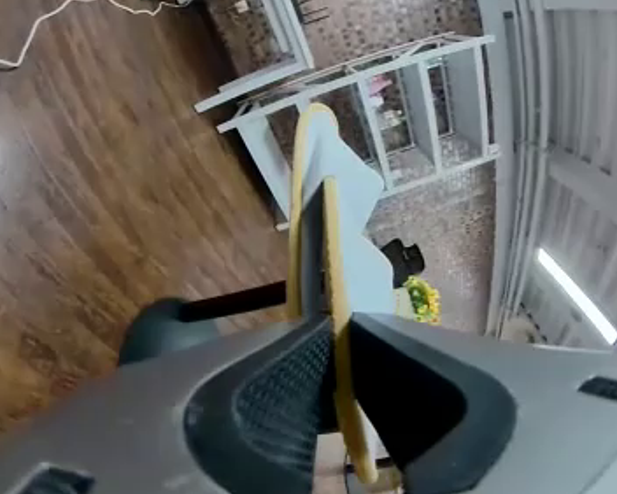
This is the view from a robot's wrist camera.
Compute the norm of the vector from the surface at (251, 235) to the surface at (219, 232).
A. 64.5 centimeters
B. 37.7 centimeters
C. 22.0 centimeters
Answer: B. 37.7 centimeters
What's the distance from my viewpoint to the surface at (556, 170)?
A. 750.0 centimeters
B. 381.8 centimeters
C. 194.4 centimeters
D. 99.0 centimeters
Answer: C. 194.4 centimeters
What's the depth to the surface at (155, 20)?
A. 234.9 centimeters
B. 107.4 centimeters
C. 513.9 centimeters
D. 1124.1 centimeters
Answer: B. 107.4 centimeters
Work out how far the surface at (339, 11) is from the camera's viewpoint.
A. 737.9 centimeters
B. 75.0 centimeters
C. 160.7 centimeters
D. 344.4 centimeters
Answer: C. 160.7 centimeters
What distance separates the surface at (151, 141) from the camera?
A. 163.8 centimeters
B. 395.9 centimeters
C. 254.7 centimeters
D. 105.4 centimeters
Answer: D. 105.4 centimeters
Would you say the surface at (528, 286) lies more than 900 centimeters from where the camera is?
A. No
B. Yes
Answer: A. No
